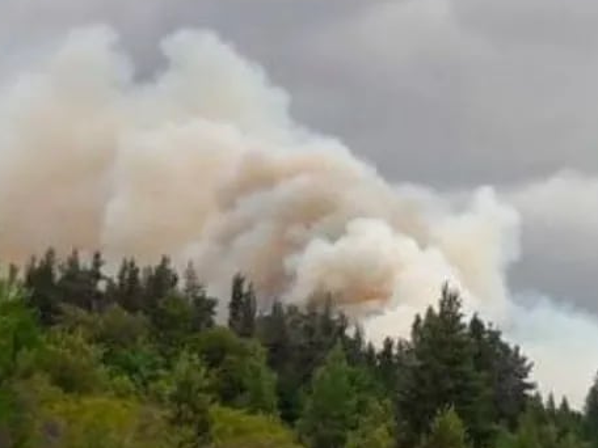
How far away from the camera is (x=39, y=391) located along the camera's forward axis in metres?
57.1

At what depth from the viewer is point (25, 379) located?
45.1 metres

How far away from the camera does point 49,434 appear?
59.9 metres

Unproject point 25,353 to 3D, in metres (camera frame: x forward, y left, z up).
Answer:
(40.20, 6.76, -3.19)

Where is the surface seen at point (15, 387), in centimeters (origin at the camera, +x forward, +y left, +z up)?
(3830, 668, -384)

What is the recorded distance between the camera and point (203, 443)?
77171 millimetres

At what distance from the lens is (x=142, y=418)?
74.5 metres

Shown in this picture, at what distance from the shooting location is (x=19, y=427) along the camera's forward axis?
36633 millimetres

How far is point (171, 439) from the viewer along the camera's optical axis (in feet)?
219

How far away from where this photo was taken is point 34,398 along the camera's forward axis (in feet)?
157

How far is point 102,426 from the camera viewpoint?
6250cm
